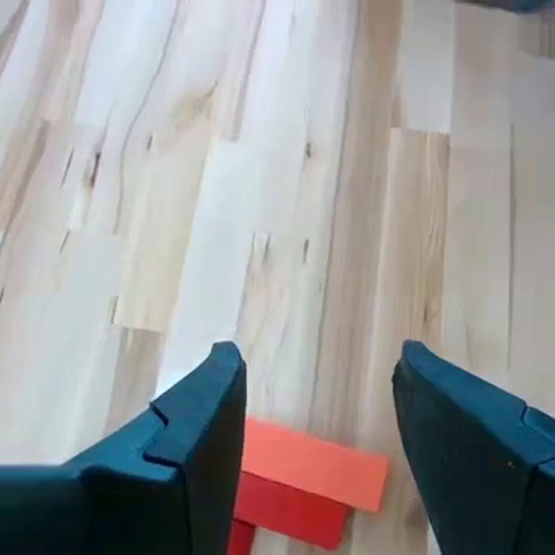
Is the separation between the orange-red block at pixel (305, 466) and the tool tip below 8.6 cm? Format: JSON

{"answer": false}

